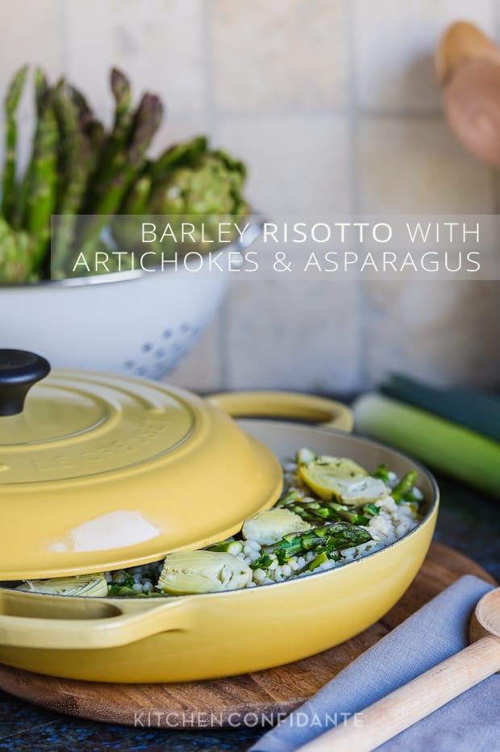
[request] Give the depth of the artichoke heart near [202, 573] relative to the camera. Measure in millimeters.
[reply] 718mm
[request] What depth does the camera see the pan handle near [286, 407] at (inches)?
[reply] 40.3in
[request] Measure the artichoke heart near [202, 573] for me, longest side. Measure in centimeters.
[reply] 4.7cm
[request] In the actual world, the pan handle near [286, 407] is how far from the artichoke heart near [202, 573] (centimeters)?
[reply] 32.0cm
